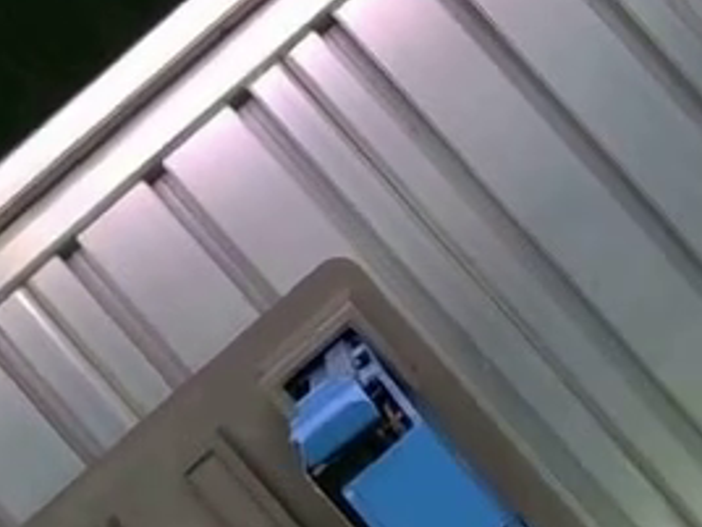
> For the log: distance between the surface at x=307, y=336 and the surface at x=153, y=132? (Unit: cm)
Approximately 8.9 cm.
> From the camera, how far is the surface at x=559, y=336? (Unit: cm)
Approximately 36.5 cm.
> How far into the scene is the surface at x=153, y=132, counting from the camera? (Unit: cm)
Approximately 35.8 cm.
